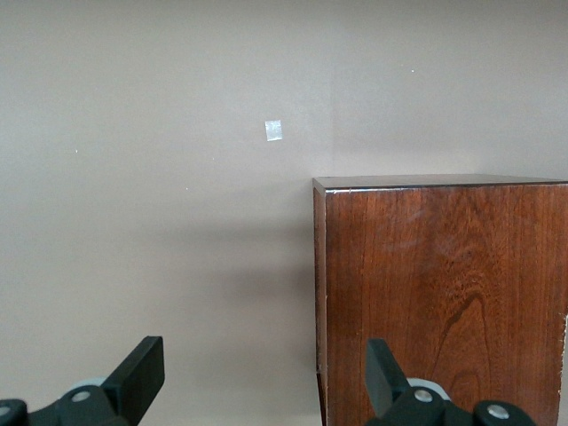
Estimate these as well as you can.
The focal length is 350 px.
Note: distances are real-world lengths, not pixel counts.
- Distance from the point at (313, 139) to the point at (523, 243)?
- Somewhere around 31 cm.
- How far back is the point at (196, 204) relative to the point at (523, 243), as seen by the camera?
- By about 20 cm.
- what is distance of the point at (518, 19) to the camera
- Somewhere near 51 cm.
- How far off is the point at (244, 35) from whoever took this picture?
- It's 51 cm away.
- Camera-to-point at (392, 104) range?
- It's about 53 cm away.
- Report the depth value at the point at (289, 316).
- Approximately 58 cm.
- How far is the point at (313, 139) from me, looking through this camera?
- I'd say 54 cm.
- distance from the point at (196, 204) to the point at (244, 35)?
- Best guess: 27 cm.
